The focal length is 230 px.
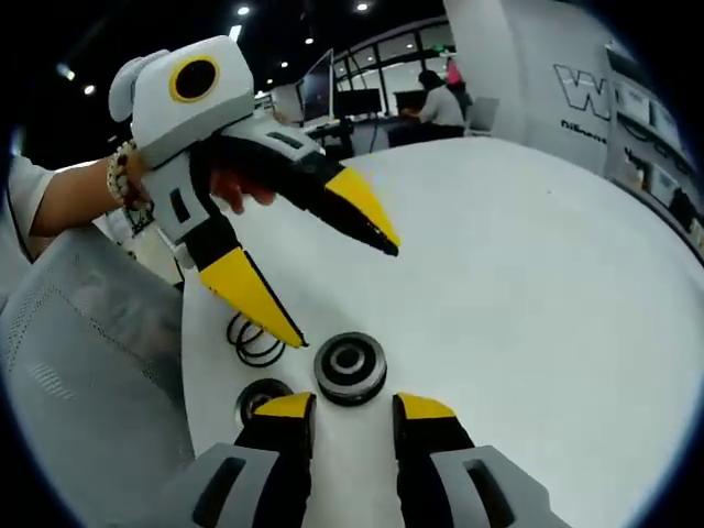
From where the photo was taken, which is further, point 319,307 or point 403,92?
point 403,92

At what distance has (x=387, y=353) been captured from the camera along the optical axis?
0.146 metres

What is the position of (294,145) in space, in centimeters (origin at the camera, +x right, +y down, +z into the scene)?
(-3.4, -7.5, 11.2)

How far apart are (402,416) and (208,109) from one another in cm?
17.4

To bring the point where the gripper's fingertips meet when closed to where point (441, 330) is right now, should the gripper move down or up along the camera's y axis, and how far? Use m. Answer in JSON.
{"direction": "up", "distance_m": 0.026}

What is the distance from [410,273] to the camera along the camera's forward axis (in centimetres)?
20.0

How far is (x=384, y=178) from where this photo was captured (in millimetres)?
409

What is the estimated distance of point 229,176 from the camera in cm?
13.9

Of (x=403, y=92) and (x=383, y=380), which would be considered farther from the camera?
(x=403, y=92)

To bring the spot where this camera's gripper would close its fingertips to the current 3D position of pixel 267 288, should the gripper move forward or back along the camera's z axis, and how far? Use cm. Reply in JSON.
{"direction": "back", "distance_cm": 3.9}

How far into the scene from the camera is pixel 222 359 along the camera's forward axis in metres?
0.160

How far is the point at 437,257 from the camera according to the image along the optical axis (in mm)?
210

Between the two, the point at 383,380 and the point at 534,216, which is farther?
the point at 534,216

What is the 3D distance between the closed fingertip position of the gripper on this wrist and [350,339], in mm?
29

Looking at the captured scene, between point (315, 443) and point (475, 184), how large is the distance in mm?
423

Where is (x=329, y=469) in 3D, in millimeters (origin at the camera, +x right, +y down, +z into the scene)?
(-14, 102, 94)

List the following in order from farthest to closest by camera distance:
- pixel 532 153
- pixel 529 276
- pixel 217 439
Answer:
1. pixel 532 153
2. pixel 529 276
3. pixel 217 439

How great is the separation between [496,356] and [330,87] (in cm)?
69.0

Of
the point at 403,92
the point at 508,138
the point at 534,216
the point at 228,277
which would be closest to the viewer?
the point at 228,277

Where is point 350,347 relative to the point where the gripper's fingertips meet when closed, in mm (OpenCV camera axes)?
(-7, -23, 6)

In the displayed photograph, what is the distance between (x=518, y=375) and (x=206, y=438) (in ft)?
0.696

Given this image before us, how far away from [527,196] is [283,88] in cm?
550.6

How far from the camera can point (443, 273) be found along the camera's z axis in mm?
193

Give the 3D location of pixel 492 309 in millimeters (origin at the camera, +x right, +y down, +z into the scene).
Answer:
(105, 23, 155)

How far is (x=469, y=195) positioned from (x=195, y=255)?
0.355m

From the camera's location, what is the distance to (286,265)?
0.242 m

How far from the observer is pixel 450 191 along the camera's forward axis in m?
0.325
